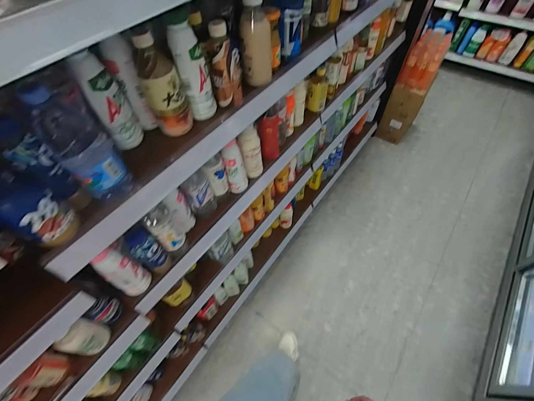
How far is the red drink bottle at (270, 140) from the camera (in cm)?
83.1
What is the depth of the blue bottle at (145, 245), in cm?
61.3
